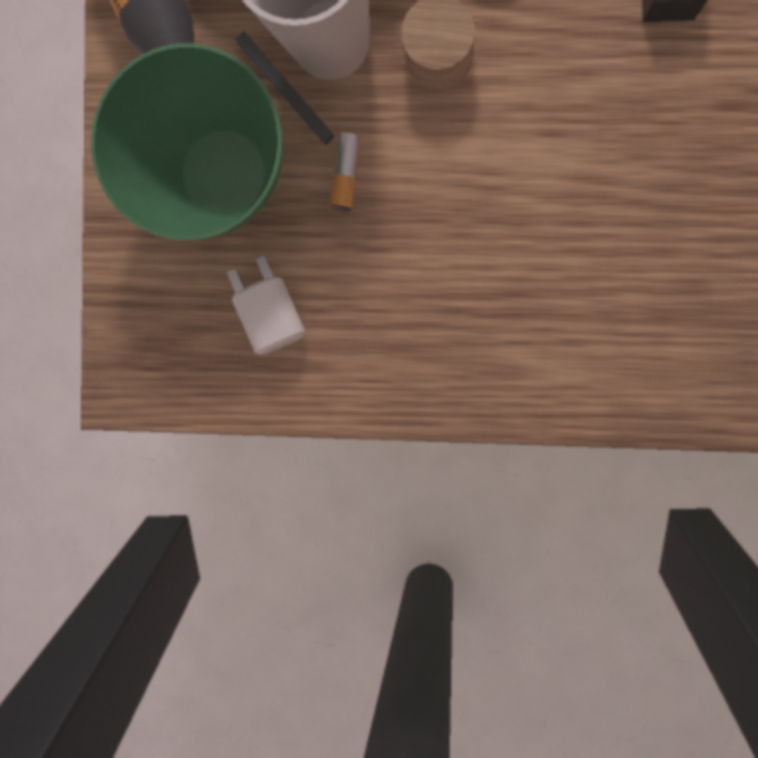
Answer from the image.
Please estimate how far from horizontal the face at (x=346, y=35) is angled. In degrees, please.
83 deg
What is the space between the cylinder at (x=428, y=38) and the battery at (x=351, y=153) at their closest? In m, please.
0.06 m
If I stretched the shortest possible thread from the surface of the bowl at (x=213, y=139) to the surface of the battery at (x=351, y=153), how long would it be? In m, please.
0.04 m
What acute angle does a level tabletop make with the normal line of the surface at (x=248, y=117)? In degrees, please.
30 deg
